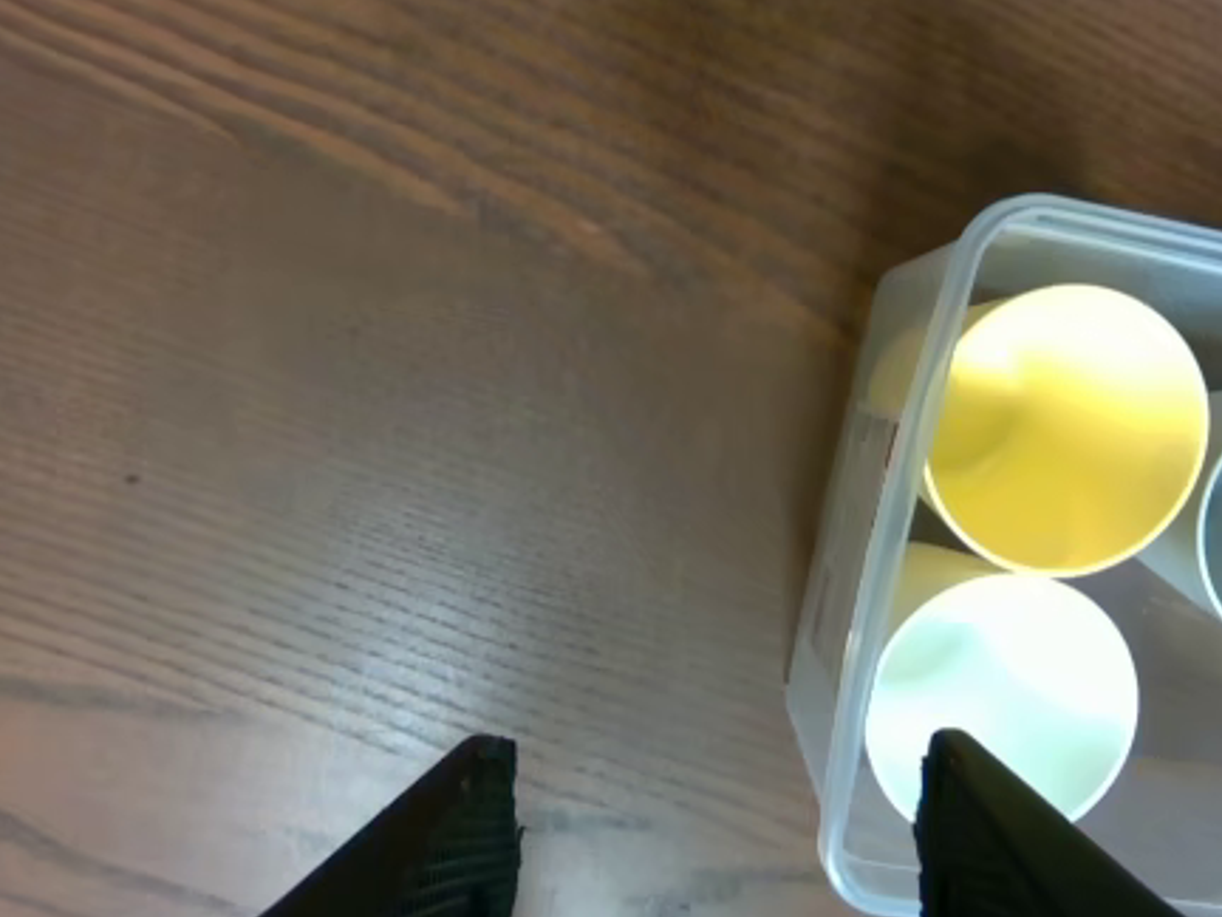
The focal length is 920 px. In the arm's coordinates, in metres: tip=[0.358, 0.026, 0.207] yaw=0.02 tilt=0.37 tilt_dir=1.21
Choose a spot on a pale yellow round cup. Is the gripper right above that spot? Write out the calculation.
Pale yellow round cup: pixel (1070, 428)
Spot straight below the gripper: (602, 479)
Gap right in the picture ≈ 0.142 m
Gap up in the picture ≈ 0.021 m
Picture right, in the arm's axes = (cos(yaw), sin(yaw)) = (cos(0.02), sin(0.02)) = (1.000, 0.020)
Picture up, in the arm's axes = (-sin(yaw), cos(yaw)) = (-0.020, 1.000)
Move = gap right × picture right + gap up × picture up = 0.142 × (1.000, 0.020) + 0.021 × (-0.020, 1.000) = (0.142, 0.024) m
Goal = tip + move = (0.358, 0.026) + (0.142, 0.024) = (0.500, 0.050) m
Length of the move = √(0.142² + 0.024²) = 0.144 m
Lined up (within 0.02 m)? 0.144 ≥ 0.02, so no
